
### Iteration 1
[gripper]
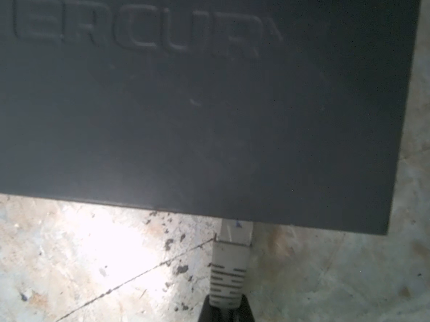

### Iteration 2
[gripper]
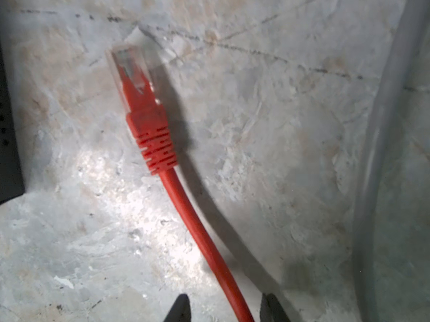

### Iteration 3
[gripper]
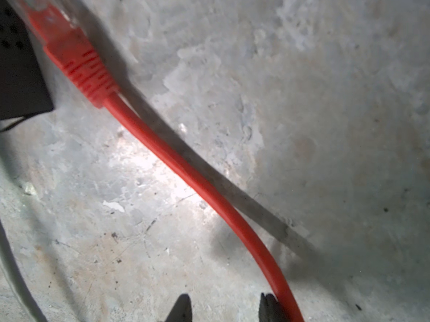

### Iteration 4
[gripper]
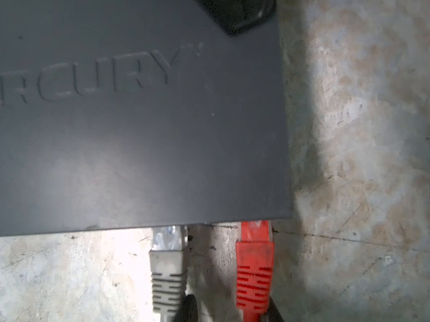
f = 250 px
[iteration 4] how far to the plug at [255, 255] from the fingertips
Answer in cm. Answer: Looks like 2.7cm.
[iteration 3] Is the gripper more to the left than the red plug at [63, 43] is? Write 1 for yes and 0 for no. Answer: 0
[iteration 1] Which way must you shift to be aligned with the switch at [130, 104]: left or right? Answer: The answer is left.
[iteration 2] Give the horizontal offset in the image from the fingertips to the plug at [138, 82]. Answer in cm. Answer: Roughly 3.1cm to the left.
